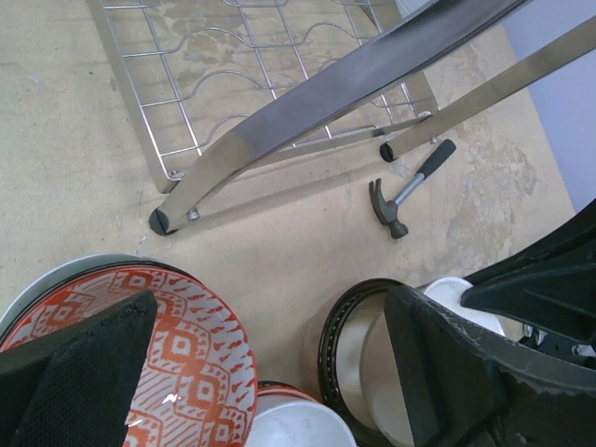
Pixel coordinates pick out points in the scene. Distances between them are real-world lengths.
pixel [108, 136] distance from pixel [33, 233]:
9.0 cm.
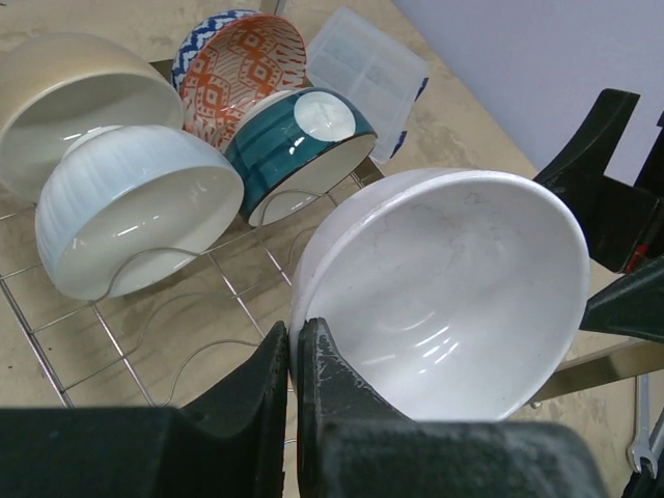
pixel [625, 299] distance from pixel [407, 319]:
9.4 cm.
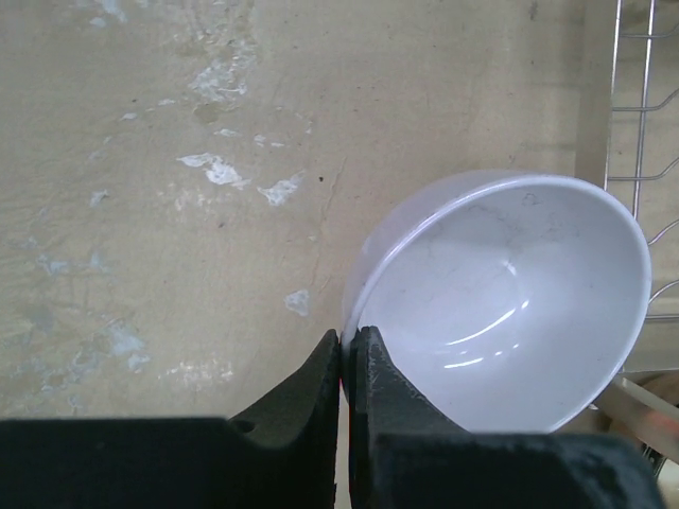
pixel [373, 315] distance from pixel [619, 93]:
23.7 cm.
